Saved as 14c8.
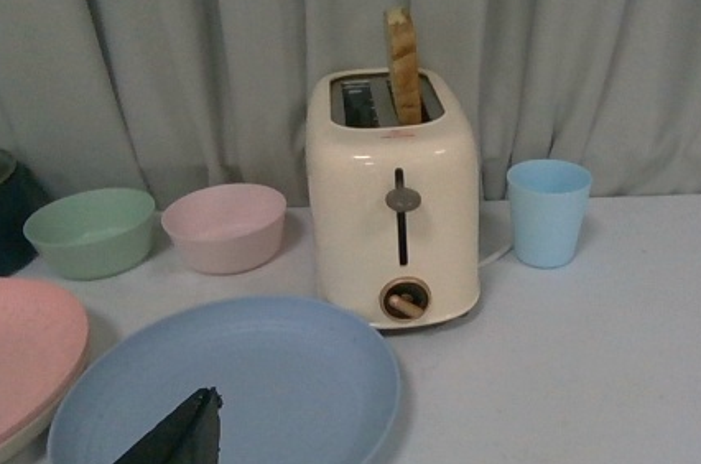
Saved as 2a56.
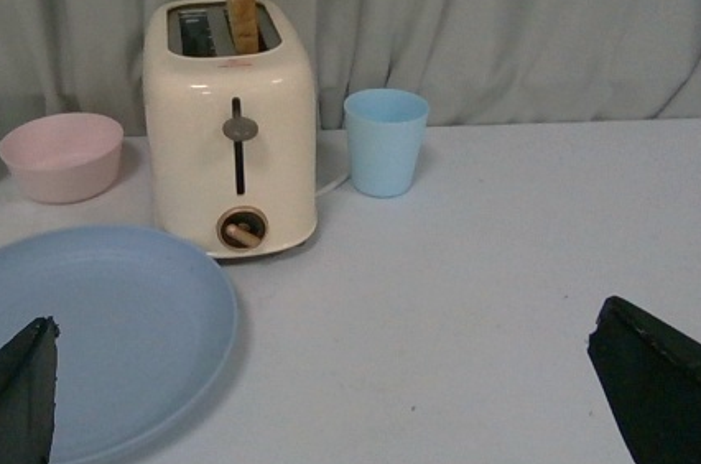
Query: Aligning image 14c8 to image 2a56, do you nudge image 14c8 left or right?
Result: left
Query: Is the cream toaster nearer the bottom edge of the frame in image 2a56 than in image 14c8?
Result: no
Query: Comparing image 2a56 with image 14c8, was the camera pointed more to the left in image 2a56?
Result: no
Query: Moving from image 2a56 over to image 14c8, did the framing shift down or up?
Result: up
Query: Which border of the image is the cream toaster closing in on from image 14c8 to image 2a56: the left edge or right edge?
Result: left edge
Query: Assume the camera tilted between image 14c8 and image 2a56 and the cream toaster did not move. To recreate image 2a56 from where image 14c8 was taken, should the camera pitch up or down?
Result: down
